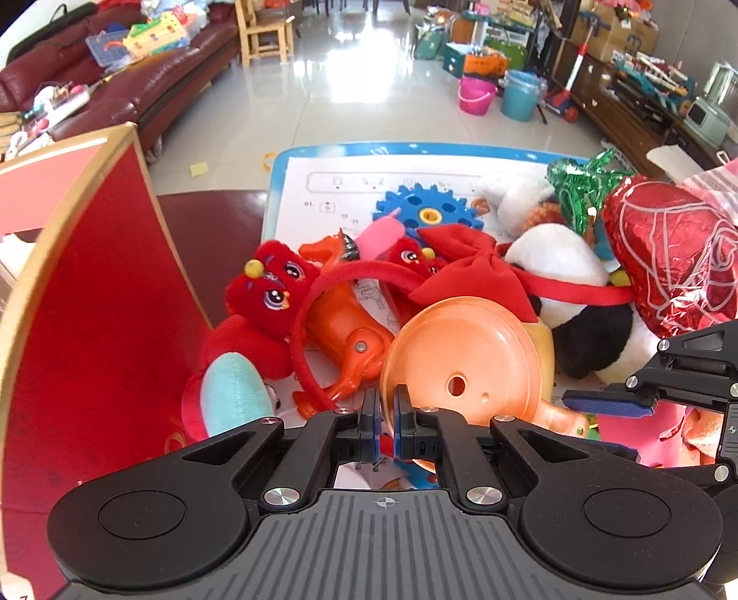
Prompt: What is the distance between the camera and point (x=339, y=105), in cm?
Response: Point (x=339, y=105) sits about 148.5 centimeters away.

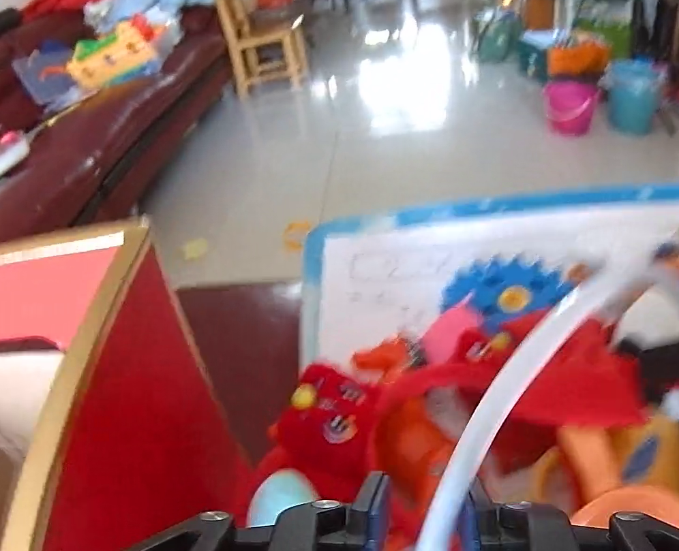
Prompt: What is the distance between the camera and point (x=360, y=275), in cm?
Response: Point (x=360, y=275) sits about 49.1 centimeters away.

